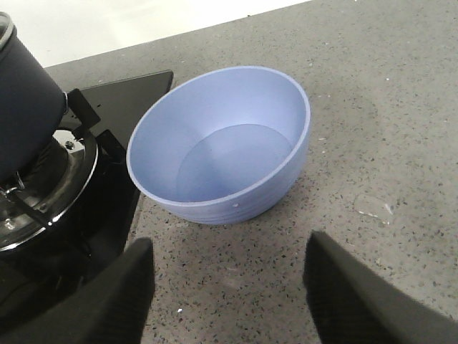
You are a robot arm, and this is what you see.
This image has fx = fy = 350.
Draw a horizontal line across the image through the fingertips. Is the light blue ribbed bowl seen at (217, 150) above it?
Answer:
yes
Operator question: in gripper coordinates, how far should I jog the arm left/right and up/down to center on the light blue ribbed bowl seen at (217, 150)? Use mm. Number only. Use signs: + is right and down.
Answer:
[-11, 36]
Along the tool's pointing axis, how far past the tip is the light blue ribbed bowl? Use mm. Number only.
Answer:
225
